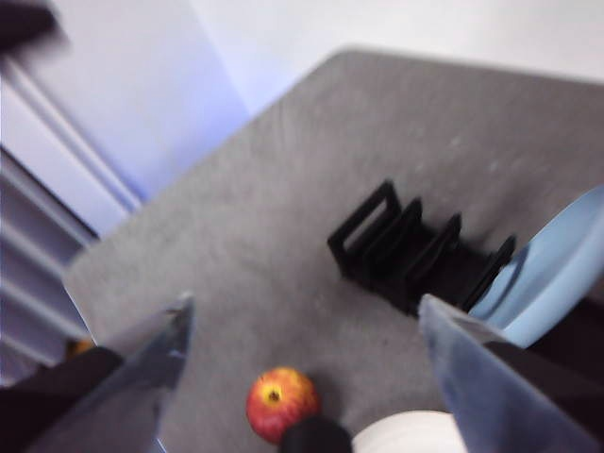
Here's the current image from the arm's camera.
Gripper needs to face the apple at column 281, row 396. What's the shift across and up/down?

2.7 centimeters to the left, 23.6 centimeters down

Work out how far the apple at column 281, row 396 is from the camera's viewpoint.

approx. 41.8 centimeters

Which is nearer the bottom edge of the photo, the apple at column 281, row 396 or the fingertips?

the apple at column 281, row 396

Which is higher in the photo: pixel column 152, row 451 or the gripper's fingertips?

the gripper's fingertips

